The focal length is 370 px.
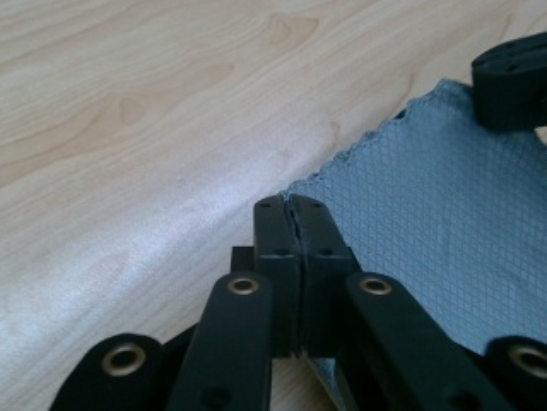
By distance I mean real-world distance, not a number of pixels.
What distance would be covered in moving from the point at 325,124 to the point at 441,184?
6.8cm

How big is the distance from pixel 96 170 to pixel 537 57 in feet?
0.527

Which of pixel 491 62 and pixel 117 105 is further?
pixel 117 105

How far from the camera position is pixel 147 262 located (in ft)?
0.446

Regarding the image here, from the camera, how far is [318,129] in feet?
0.598

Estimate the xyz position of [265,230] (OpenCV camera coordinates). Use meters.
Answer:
(-0.002, 0.006, 0.088)

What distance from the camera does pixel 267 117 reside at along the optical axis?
17.9cm

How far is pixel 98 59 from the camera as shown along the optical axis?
17.4 centimetres

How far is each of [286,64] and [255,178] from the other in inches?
2.93

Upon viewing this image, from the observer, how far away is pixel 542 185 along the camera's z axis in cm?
14.0

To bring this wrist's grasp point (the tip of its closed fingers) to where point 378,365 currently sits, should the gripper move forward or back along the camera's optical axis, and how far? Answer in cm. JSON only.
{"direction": "back", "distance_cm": 5.7}

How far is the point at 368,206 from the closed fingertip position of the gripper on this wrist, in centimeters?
3.3

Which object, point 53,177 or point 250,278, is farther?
point 53,177

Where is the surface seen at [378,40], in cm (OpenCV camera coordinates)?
(6.2, -9.8, 22.3)

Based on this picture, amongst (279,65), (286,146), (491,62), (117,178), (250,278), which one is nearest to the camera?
(250,278)

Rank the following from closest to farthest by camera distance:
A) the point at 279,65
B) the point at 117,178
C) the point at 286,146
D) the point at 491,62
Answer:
the point at 491,62 → the point at 117,178 → the point at 286,146 → the point at 279,65

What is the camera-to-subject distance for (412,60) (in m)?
0.220

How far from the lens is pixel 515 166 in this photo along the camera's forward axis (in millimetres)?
137

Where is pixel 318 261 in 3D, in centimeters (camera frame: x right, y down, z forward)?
(0.9, 1.2, 7.7)

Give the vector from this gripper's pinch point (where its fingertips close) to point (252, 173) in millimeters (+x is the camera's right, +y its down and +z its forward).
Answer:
(-12, -20, 50)

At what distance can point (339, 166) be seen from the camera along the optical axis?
0.127 m

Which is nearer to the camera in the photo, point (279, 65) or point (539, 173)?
point (539, 173)

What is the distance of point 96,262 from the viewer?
13.2 cm

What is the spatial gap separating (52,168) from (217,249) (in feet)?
0.247

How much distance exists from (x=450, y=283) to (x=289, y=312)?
0.083 meters

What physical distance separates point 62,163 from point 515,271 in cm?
18.0

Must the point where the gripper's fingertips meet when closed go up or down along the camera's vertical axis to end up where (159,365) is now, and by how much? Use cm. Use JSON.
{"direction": "down", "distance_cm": 1.8}
